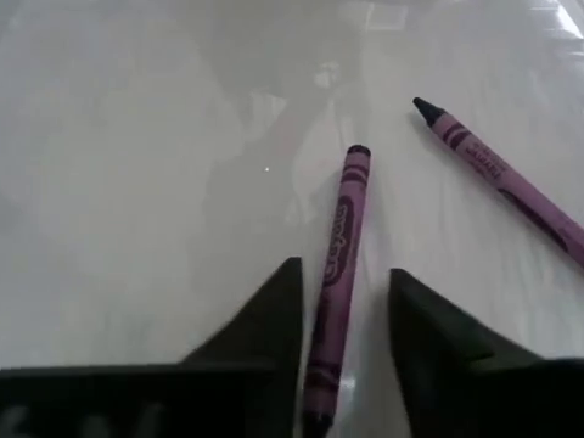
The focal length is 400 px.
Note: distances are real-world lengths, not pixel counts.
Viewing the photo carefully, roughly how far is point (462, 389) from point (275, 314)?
1.44 inches

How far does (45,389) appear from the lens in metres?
0.04

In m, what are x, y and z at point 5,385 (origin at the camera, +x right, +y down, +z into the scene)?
(-0.025, 0.015, 0.035)

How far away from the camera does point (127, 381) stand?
0.114 ft

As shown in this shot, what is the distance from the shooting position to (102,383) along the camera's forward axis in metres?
0.04

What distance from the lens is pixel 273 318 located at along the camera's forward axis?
0.248ft

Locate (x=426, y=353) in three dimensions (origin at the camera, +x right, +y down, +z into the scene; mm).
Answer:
(28, 28, 81)

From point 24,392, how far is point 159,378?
12 mm

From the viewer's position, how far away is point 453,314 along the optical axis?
0.256ft

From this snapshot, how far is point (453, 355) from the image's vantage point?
71 mm

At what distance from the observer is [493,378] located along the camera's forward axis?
2.33 inches

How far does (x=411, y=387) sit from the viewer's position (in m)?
0.09

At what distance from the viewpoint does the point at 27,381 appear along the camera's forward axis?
0.114 ft

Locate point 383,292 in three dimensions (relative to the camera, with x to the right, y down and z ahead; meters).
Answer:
(0.029, 0.023, 0.122)
